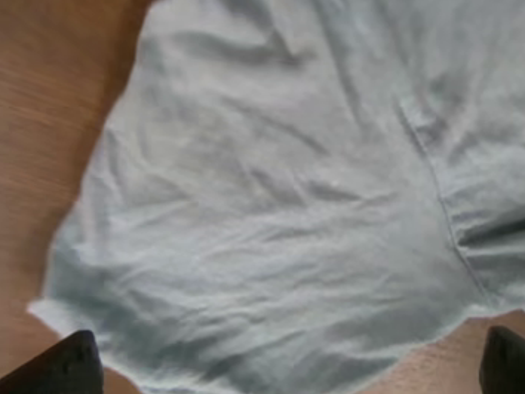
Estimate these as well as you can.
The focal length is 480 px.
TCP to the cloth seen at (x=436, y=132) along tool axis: 11.0 cm
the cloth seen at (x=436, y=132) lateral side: right
